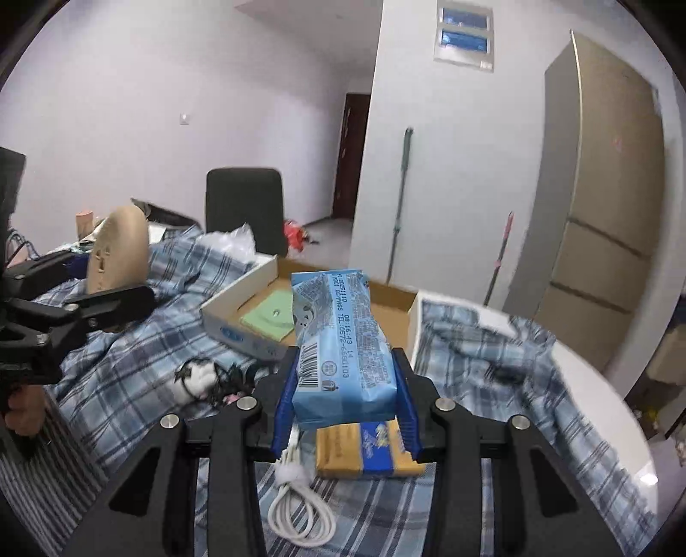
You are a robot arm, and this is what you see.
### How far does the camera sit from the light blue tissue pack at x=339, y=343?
Close to 10.5 centimetres.

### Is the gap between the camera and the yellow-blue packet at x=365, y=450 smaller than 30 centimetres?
yes

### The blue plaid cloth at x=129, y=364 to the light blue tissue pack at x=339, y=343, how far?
Close to 26.0 centimetres.

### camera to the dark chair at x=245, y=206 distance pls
105.3 centimetres.

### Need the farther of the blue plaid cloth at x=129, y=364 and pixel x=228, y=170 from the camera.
Pixel x=228, y=170 is further away.

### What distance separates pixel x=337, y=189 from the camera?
The depth is 408.8 centimetres.

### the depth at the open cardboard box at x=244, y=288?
Its depth is about 35.6 centimetres.

